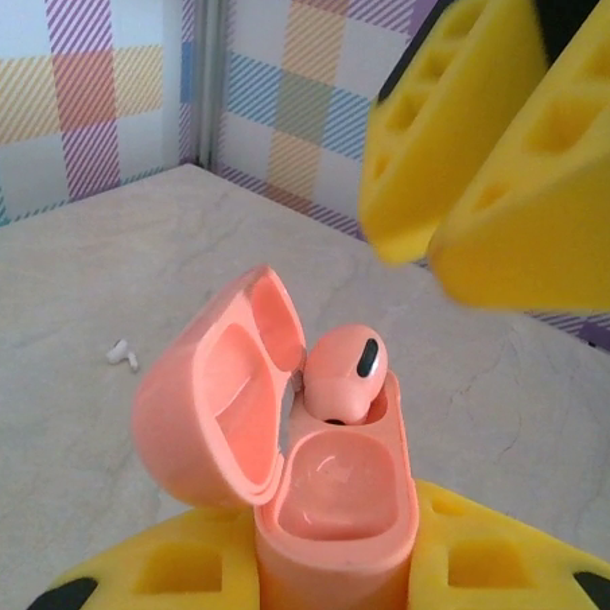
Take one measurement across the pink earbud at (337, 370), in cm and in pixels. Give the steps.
Actual size ≈ 1.4 cm
Edge pixels: (306, 360), (381, 385)
Size in pixels = sqrt((381 - 306)^2 + (385 - 360)^2) = 79 px
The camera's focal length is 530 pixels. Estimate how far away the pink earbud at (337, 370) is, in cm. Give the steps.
Distance from the camera = focal length * actual size / size in pixels = 530 * 1.4 / 79 = 9.4 cm
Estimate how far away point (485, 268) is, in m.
0.088
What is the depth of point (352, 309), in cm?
60.2
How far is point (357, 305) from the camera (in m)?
0.611
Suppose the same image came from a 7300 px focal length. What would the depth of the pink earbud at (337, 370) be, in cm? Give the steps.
Distance from the camera = focal length * actual size / size in pixels = 7300 * 1.4 / 79 = 129.4 cm
